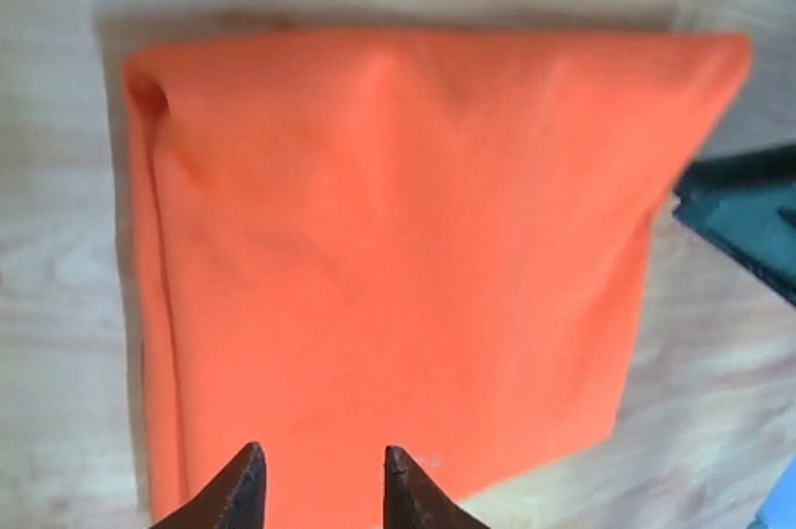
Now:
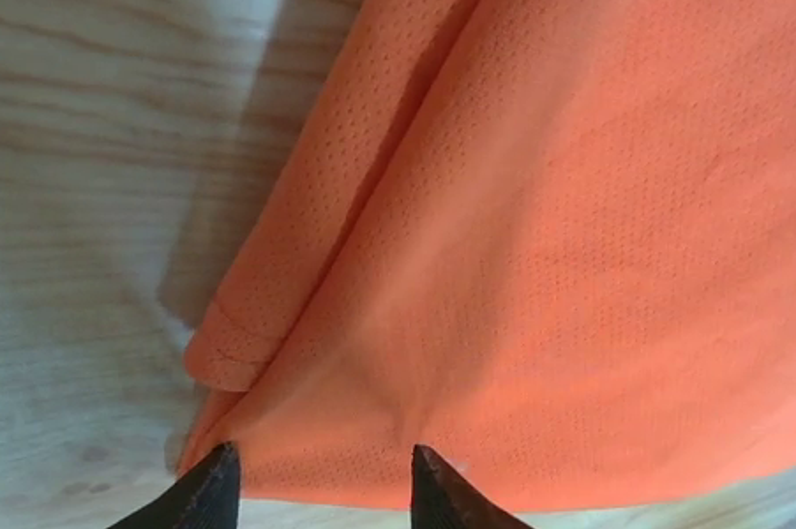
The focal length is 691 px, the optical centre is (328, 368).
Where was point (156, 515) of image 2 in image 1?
on the gripper
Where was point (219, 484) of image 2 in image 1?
on the gripper
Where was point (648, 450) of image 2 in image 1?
hidden
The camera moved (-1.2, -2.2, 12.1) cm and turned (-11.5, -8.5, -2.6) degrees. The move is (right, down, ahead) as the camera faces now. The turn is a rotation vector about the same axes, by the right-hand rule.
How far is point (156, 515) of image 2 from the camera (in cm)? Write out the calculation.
Same point in image 1: it moves with the camera, so can't triangulate
Depth by eye: about 10.2 cm
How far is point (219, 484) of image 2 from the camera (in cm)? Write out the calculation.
Same point in image 1: it moves with the camera, so can't triangulate
Depth by eye: about 12.3 cm
